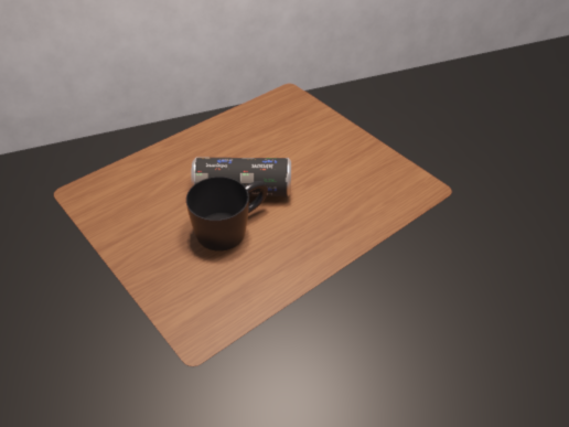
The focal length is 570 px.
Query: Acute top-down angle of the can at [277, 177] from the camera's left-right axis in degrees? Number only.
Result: 0
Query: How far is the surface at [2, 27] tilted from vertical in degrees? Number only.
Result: 0
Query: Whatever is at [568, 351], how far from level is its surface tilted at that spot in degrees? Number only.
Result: 0
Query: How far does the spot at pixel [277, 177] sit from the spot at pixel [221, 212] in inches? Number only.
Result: 3.5
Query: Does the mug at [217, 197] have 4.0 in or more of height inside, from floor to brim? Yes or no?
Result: No.
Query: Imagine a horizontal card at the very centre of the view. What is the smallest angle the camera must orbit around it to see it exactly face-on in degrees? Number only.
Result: 44
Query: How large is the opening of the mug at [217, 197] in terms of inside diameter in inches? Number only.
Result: 3.0
